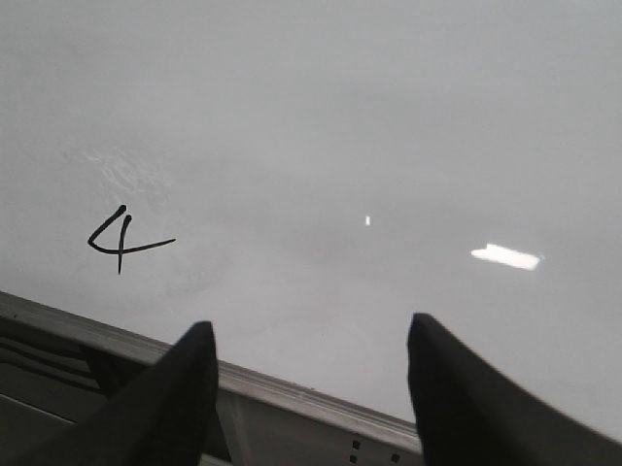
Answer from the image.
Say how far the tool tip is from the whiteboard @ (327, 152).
218 mm.

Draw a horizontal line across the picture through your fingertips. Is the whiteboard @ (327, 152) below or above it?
Above.

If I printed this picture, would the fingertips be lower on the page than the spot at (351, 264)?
Yes.

